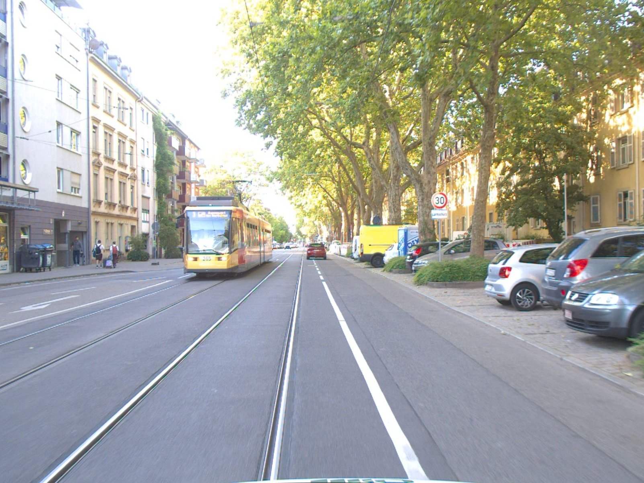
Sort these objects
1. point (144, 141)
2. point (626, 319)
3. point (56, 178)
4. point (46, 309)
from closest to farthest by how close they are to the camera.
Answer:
1. point (626, 319)
2. point (46, 309)
3. point (56, 178)
4. point (144, 141)

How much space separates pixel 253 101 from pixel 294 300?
27.1m

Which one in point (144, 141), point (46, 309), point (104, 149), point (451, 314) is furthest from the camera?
point (144, 141)

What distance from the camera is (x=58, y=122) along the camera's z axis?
40.6 m

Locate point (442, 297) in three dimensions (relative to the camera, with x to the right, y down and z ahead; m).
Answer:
(3.50, 1.54, 18.78)

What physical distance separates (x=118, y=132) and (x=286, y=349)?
48540 millimetres

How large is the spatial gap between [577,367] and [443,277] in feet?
44.5

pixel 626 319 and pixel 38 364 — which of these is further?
pixel 626 319

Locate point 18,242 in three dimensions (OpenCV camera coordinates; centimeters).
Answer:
(-1616, 7, 3478)

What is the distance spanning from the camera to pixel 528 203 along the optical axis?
38.7 m

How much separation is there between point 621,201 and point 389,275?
15334 millimetres

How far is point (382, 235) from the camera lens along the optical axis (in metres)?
39.8

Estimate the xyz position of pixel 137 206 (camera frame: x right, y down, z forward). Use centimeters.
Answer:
(-1693, -305, 5958)

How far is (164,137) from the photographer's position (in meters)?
68.6

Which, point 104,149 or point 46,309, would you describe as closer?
point 46,309

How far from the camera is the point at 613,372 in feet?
26.3

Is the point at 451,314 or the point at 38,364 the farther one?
the point at 451,314

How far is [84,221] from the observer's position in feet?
148

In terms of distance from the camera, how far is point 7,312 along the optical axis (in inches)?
622

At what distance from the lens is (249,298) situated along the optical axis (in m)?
18.1

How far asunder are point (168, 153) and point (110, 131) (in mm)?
16466

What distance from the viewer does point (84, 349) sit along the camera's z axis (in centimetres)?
957

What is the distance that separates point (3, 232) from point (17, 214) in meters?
1.25
